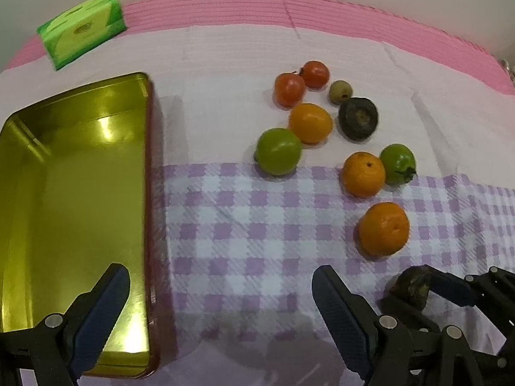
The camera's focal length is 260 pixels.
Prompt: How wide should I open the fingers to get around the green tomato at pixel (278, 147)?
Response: 0.034 m

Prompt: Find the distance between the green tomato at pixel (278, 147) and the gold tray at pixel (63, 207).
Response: 0.191 m

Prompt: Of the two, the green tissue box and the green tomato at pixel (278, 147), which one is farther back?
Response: the green tissue box

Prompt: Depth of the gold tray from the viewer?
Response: 0.207 m

